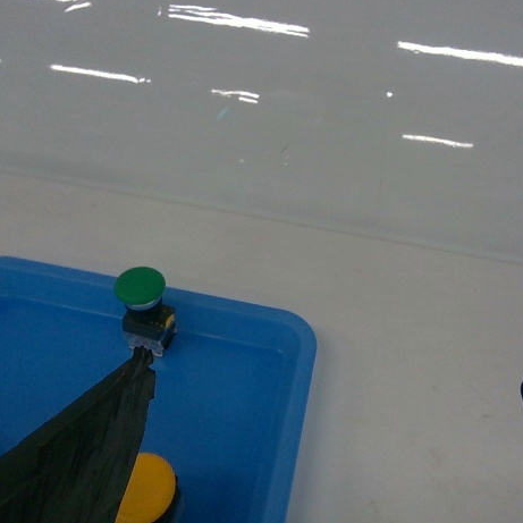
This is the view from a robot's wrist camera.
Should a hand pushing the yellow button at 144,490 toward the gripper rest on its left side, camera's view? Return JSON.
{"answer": "yes"}
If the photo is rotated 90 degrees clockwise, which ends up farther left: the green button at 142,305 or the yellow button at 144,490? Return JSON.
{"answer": "the yellow button"}
